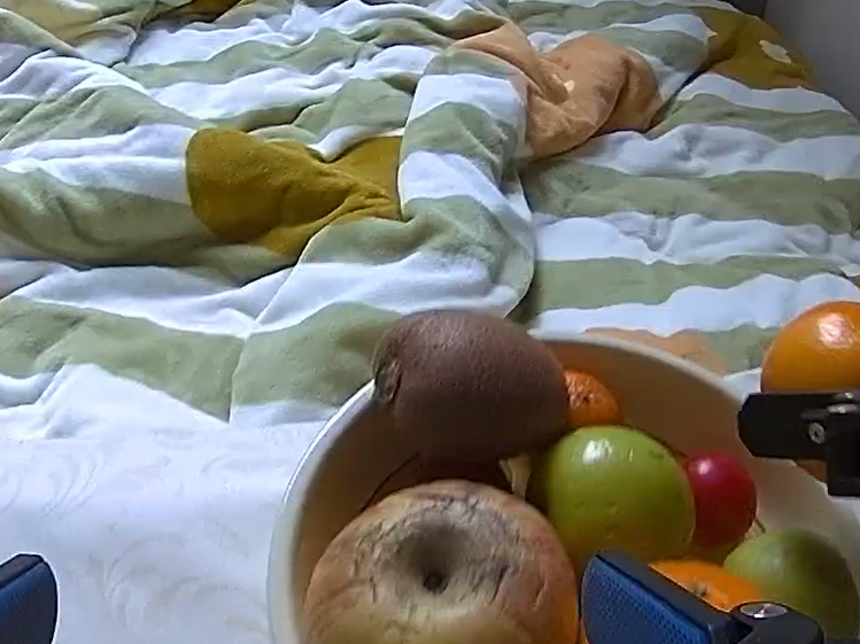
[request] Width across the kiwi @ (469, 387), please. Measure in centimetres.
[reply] The true width of the kiwi @ (469, 387) is 5.9 cm.
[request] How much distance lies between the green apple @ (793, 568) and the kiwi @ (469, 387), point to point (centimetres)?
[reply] Measured in 3D, the distance from the green apple @ (793, 568) to the kiwi @ (469, 387) is 11.0 cm.
